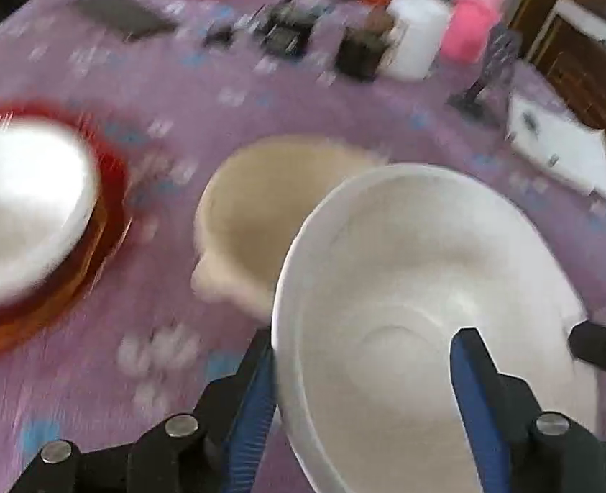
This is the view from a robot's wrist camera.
> How far away does the surface at (x=24, y=173) sit from the point where this was shot? Report lengths in millimeters.
247 mm
> Estimate how far from the lens the surface at (x=567, y=308) is. Report lengths in millimeters.
175 mm
> camera to the surface at (x=231, y=193) distance pls
Report lengths in millimeters.
283 mm
> Give an estimate of the distance between the surface at (x=511, y=225) and the surface at (x=567, y=308). Report lengths in millimeters.
48 mm
> How far does the surface at (x=402, y=102) lie from the point of view of this shot? Report lengths in millimeters.
494 mm
> what is distance of the surface at (x=593, y=105) to the camera
Report lengths in millimeters.
1113 mm
